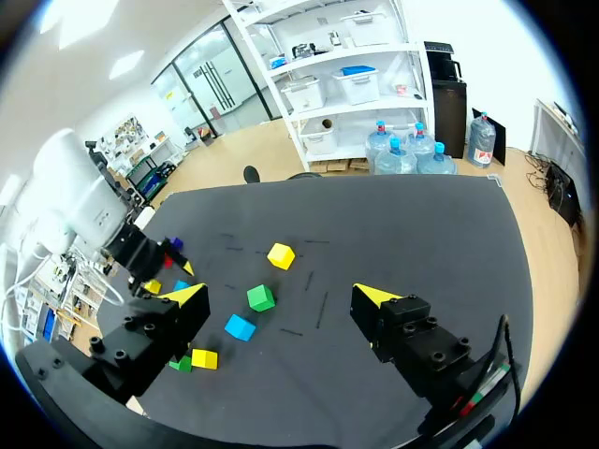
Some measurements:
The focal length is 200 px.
<question>Along the viewing direction, how far away is the point at (225, 331), in feet? Roughly is fine.</question>
<answer>About 1 ft.</answer>
<question>How distant is the point at (258, 93) from the point at (129, 181), in feet? Roughly is fine.</question>
<answer>About 11 ft.</answer>
<question>How far off is the point at (129, 181) from whoever took this picture, in feet? Roughly is fine.</question>
<answer>About 11 ft.</answer>
<question>The point at (439, 259) and the point at (328, 146): distance, in feet? Roughly is fine.</question>
<answer>About 5 ft.</answer>
<question>i need the depth for the point at (127, 174)
Use feet. Roughly is fine.</question>
<answer>About 11 ft.</answer>
<question>Distance of the point at (258, 93) from the lens, in feet? Roughly is fine.</question>
<answer>About 10 ft.</answer>
<question>Depth of the point at (328, 146) from the viewer, in feet? Roughly is fine.</question>
<answer>About 5 ft.</answer>
